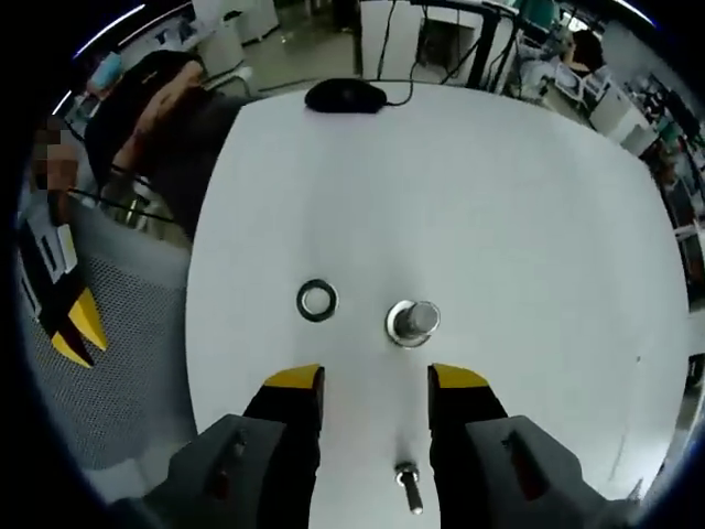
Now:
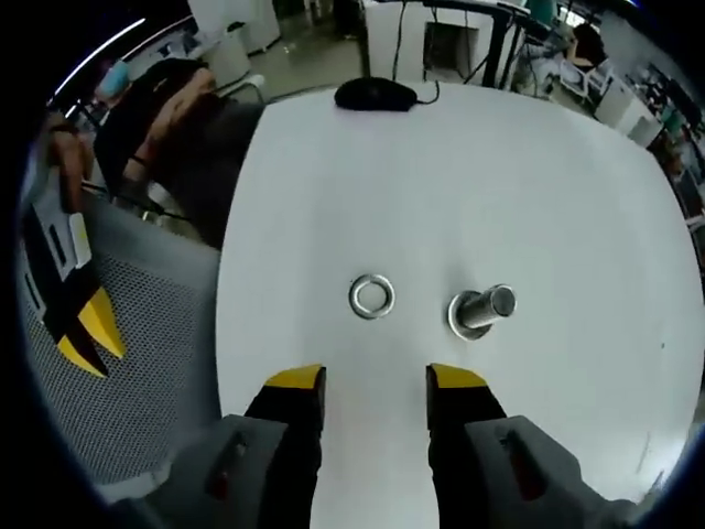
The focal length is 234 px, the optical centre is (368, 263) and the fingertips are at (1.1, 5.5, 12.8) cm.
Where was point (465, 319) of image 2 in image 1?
[400, 327]
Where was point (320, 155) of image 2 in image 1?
[284, 159]
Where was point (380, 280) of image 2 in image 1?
[326, 285]
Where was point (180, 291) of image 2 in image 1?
[154, 289]
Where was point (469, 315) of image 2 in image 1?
[403, 324]
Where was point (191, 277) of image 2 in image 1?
[164, 276]
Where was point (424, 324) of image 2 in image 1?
[367, 328]
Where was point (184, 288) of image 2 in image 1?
[158, 286]
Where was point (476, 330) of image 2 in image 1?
[412, 338]
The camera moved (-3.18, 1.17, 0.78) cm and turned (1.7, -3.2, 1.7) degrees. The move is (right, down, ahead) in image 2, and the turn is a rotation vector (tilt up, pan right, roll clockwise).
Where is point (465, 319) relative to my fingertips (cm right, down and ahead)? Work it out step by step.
Match in image 1: (400, 327)
Lens distortion: too large to triangulate
Estimated depth ~ 14.6 cm
Right of the camera ~ 6.6 cm
Down from the camera ~ 3.8 cm
From the fingertips = (right, down, depth) - fingertips = (6.6, 3.8, 14.6) - (1.1, 5.5, 12.8) = (5.5, -1.7, 1.8) cm
Between the fingers? no
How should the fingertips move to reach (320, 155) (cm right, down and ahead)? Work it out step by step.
Match in image 1: (284, 159)
Lens distortion: too large to triangulate
Estimated depth ~ 24.0 cm
Right of the camera ~ -5.4 cm
Down from the camera ~ -12.1 cm
From the fingertips = (right, down, depth) - fingertips = (-5.4, -12.1, 24.0) - (1.1, 5.5, 12.8) = (-6.5, -17.6, 11.2) cm
Between the fingers? no
